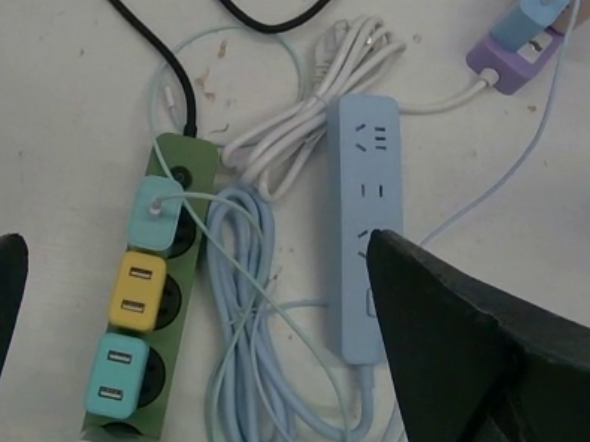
### To give the blue power strip at (362, 121) more sideways clearance from the green power strip at (193, 159), which way should the blue power strip at (362, 121) be slid in the image, left or right?
A. left B. right
B.

### Moving from the blue power strip at (362, 121) to the green power strip at (193, 159), does the horizontal pixel coordinate increase?
A. no B. yes
A.

